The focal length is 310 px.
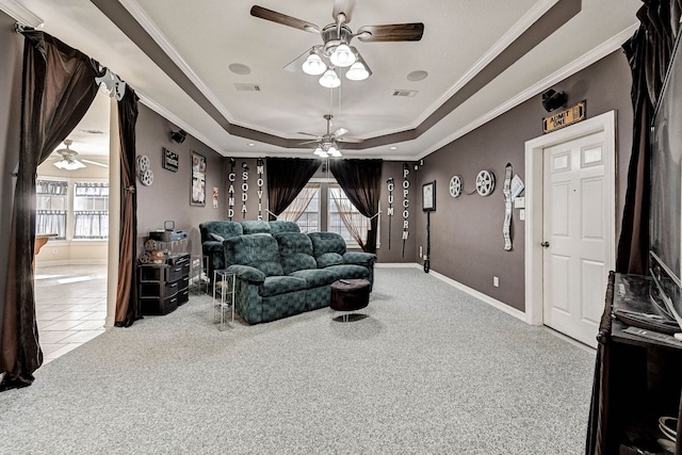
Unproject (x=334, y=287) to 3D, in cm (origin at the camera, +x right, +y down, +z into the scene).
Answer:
(-8, 69, 354)

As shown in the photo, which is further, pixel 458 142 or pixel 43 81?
pixel 458 142

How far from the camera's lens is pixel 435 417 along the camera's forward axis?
1863 millimetres

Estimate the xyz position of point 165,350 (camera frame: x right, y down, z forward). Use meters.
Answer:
(-1.60, 1.12, 2.79)

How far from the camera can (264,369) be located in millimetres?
2447

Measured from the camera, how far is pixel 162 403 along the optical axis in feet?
6.51

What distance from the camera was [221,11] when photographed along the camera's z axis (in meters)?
2.56

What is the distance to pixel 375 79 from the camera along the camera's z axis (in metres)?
3.81

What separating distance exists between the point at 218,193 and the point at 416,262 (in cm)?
490

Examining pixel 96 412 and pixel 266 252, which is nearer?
pixel 96 412

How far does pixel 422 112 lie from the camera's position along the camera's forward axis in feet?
16.4

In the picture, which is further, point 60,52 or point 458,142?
point 458,142

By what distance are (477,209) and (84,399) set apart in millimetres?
4908

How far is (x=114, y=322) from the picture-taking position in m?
3.40

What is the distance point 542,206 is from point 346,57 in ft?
9.14

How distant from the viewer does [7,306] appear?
217 centimetres

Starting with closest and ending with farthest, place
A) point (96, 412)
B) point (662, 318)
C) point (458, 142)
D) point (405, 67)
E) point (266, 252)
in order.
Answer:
point (662, 318), point (96, 412), point (405, 67), point (266, 252), point (458, 142)

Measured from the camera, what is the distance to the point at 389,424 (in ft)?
5.88

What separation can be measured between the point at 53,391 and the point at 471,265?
5.01 m

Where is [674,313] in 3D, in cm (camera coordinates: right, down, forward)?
(122, 32, 112)

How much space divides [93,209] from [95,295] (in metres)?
4.38

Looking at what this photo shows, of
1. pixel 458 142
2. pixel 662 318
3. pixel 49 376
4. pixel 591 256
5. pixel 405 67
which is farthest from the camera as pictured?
pixel 458 142

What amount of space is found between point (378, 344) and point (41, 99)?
342 cm
